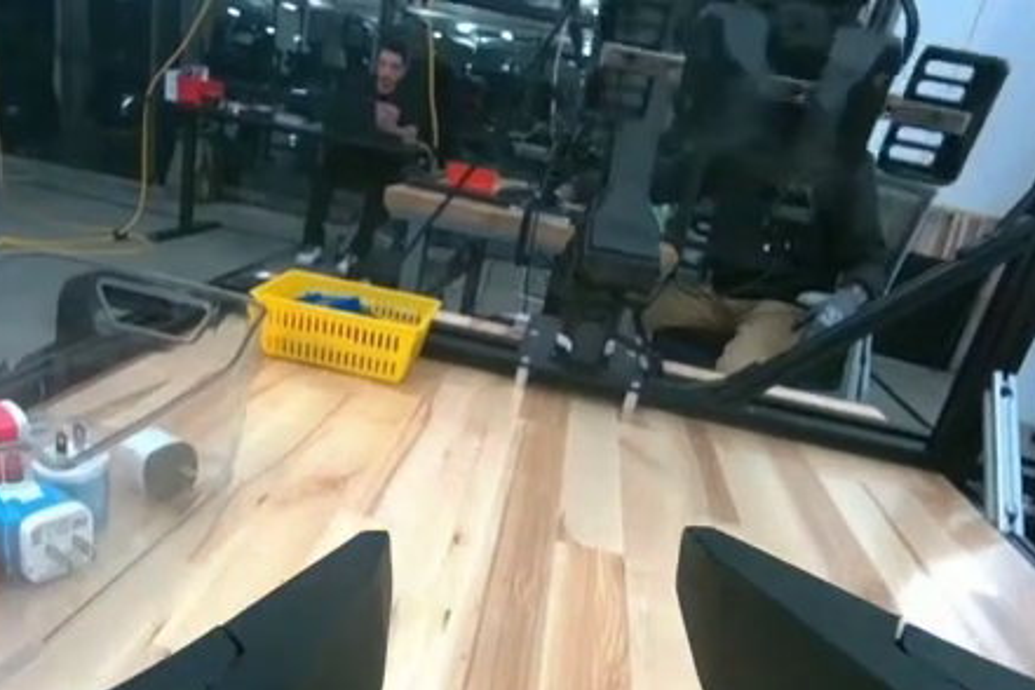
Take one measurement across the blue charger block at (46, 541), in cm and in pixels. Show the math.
Actual span ~ 4.8 cm
Edges: (18, 482), (62, 575)
Span in pixels = sqrt((62 - 18)**2 + (575 - 482)**2) = 103 px
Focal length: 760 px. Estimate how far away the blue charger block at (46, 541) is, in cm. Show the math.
Depth = focal length * actual span / span in pixels = 760 * 4.8 / 103 = 35.4 cm
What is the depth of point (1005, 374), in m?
0.679
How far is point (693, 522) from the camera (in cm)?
53.6
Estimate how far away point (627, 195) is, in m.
0.661
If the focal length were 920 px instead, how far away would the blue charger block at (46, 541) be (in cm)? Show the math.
Depth = focal length * actual span / span in pixels = 920 * 4.8 / 103 = 42.9 cm
